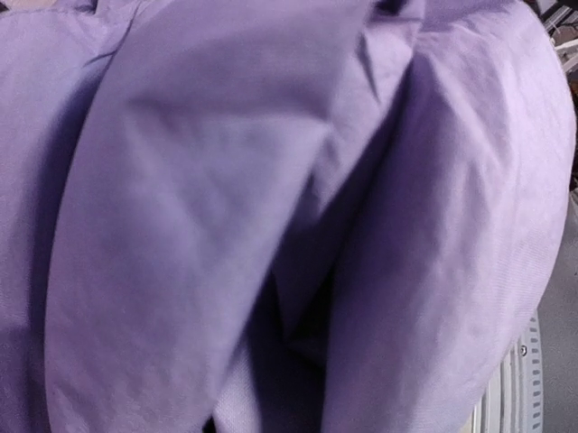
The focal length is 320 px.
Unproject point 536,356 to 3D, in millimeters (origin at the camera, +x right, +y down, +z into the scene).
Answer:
(243, 138, 227)

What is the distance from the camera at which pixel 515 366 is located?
0.684 ft

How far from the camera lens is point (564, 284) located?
32.0cm

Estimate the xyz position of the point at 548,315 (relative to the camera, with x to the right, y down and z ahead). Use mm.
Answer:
(293, 112, 266)

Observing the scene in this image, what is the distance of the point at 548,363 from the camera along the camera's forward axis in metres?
0.23

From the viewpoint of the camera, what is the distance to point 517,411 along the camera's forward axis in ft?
0.62

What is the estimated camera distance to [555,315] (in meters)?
0.28

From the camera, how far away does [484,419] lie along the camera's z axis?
172 millimetres

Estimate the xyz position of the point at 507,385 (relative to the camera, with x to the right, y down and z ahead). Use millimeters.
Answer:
(180, 140, 196)

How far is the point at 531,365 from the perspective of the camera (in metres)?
0.22

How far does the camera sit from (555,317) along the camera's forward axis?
0.27 meters

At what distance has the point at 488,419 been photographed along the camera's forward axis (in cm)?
17.4
